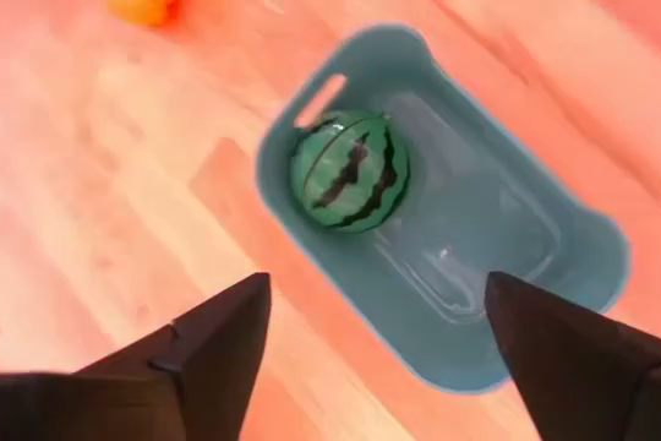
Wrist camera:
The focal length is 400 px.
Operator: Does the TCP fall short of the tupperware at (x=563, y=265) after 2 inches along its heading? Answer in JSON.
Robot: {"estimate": true}
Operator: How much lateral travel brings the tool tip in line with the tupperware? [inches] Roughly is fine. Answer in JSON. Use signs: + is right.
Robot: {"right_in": 4}
